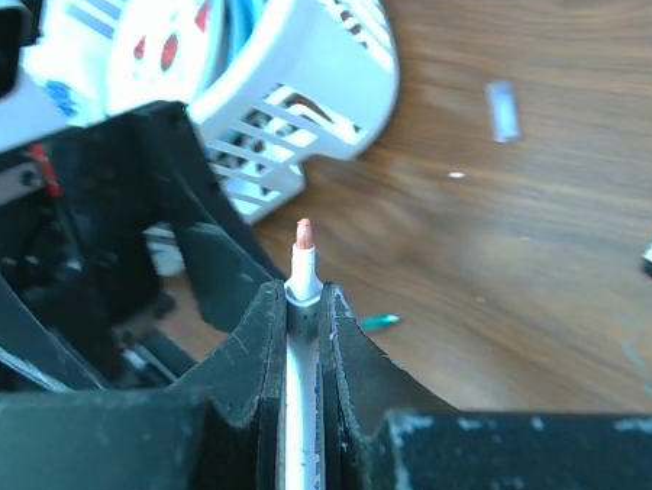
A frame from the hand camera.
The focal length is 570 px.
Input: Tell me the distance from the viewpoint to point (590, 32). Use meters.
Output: approx. 0.361 m
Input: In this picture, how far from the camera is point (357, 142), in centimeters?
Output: approx. 42.0 cm
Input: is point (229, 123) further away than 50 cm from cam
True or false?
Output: false
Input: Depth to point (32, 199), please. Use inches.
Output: approx. 8.2 in
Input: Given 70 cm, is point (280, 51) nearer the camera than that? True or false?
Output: true
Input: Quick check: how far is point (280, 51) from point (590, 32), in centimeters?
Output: approx. 20.2 cm
